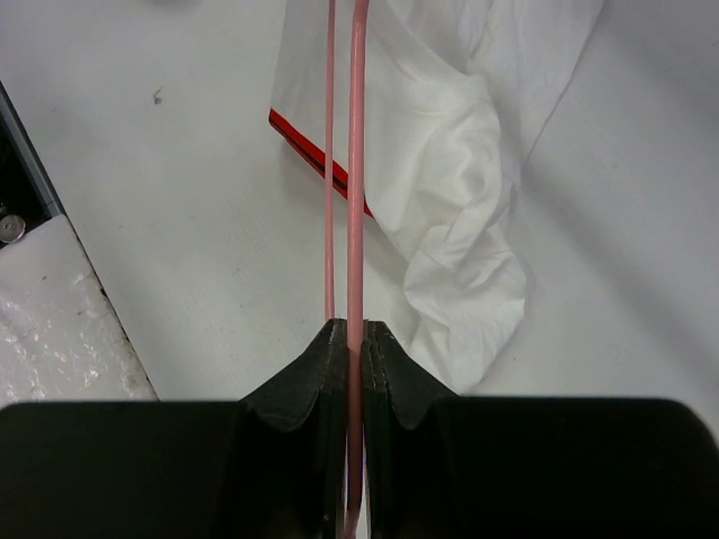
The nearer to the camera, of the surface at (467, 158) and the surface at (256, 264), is the surface at (467, 158).
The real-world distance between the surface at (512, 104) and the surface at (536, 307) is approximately 8.1 inches.
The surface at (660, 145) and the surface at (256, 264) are 16.1 inches apart.
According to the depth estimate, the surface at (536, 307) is 15.7 inches from the camera.
